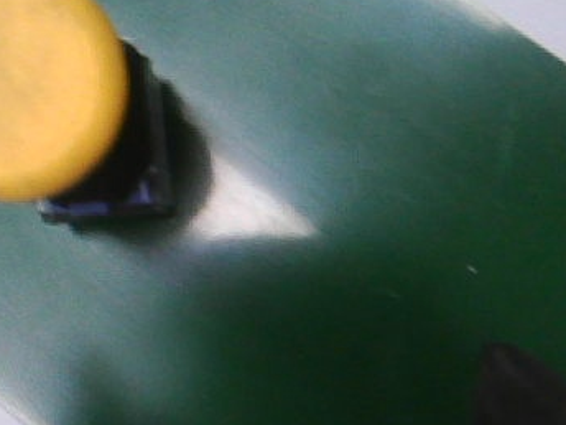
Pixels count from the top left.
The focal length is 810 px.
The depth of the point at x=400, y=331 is 8 inches.
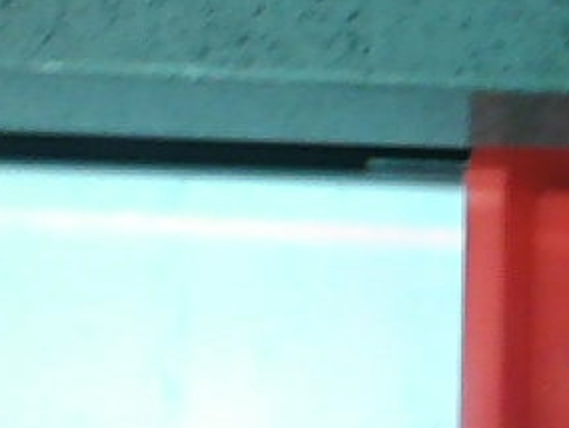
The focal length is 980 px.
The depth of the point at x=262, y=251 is 14 inches.
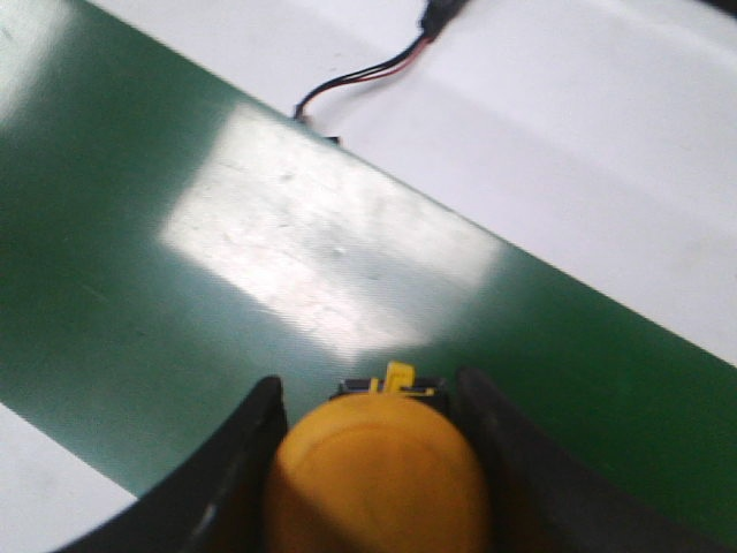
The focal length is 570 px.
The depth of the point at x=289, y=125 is 9 inches.
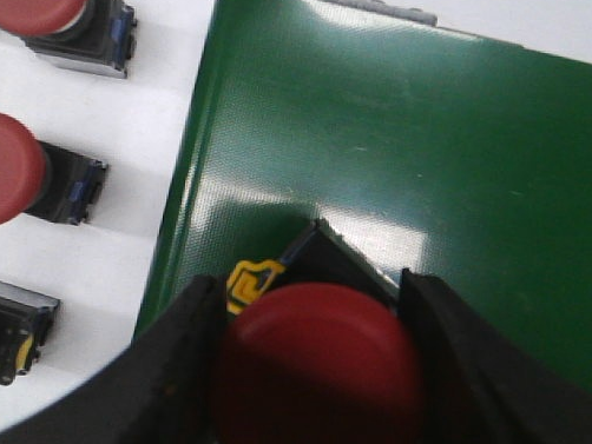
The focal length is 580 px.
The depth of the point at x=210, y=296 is 4 inches.
